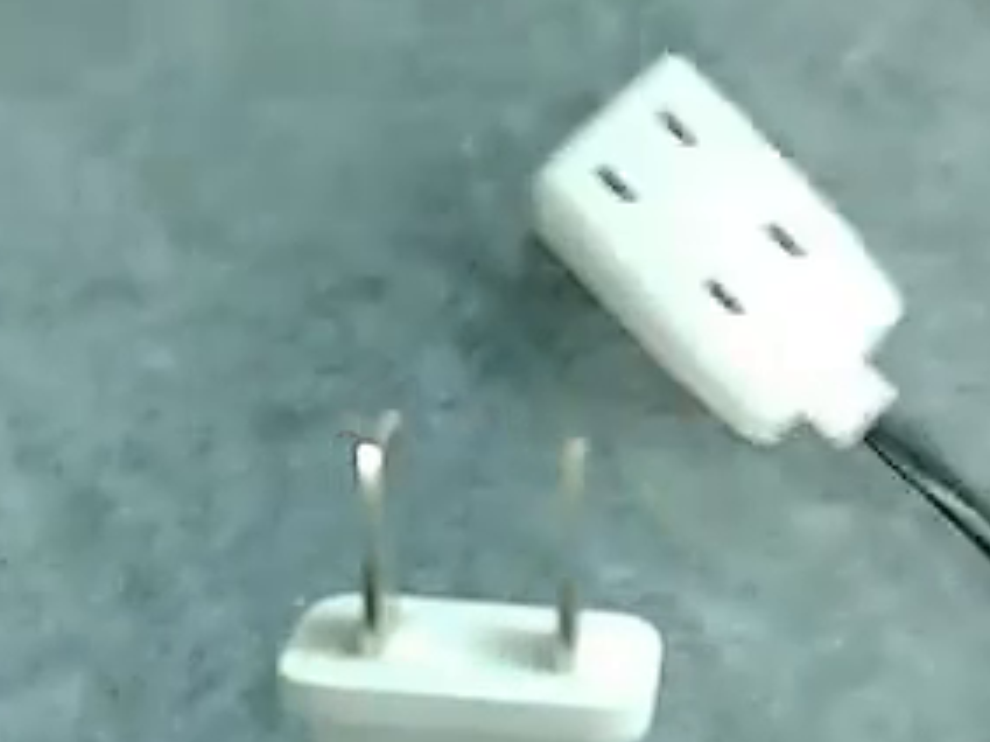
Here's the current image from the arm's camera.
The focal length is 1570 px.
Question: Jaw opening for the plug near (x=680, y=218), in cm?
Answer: approx. 3.2 cm

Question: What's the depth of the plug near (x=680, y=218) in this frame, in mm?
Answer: approx. 218 mm

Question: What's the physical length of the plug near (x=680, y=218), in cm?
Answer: approx. 5.8 cm

